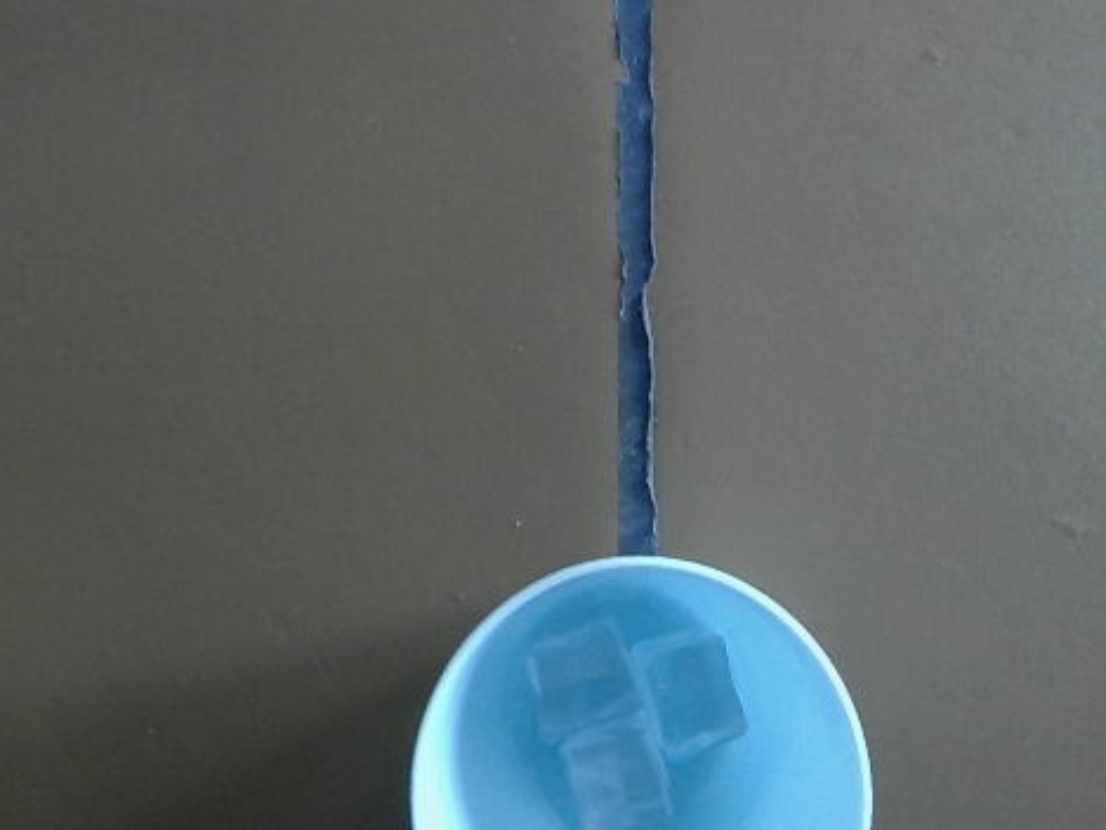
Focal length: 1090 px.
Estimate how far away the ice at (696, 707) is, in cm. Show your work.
Real size ≈ 2.7 cm
Edge pixels: (675, 635), (708, 748)
Apparent size = sqrt((708 - 675)^2 + (748 - 635)^2) = 118 px
Depth = focal length * real size / apparent size = 1090 * 2.7 / 118 = 24.9 cm
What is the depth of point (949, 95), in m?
0.286
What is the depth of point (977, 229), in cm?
28.1
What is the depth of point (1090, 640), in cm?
26.6
